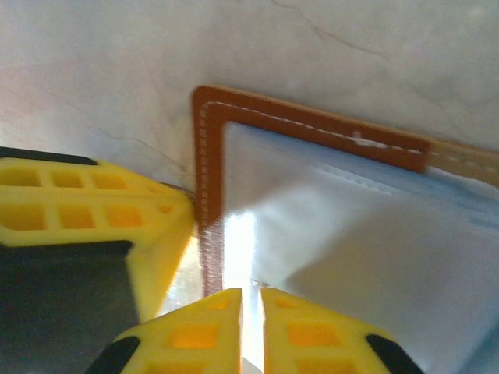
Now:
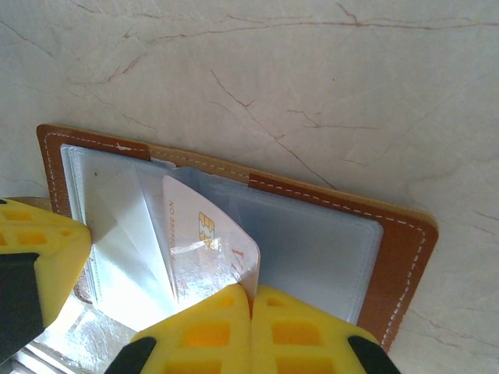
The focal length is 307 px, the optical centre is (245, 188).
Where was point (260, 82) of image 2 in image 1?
out of view
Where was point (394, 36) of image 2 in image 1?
out of view
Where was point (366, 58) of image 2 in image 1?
out of view
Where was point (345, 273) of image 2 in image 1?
out of view
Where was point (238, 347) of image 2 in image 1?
on the gripper
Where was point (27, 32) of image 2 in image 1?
out of view
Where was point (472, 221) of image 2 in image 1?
out of view
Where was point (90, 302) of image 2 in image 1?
hidden
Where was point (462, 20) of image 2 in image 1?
out of view
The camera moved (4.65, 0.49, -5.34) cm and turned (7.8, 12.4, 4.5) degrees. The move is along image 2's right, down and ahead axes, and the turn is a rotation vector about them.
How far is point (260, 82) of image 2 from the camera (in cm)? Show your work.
Match in image 1: out of view, so can't triangulate
Estimated depth ≈ 9.6 cm
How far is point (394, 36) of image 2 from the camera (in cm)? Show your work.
Match in image 1: out of view, so can't triangulate
Estimated depth ≈ 7.9 cm
